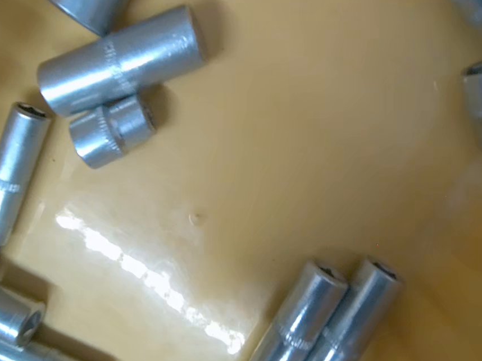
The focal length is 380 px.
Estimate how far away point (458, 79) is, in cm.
11.3
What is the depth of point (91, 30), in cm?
10.7
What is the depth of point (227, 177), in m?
0.123
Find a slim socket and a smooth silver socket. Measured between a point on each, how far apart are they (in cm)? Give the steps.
Slim socket: pixel (26, 122), depth ≈ 11.6 cm
Smooth silver socket: pixel (154, 49), depth ≈ 10.4 cm
Difference in the image plane ≈ 4.5 cm
Depth difference = 11.6 - 10.4 = 1.2 cm
Total distance = sqrt(difference in the image plane^2 + depth difference^2) = sqrt(4.5^2 + 1.2^2) = 4.7 cm
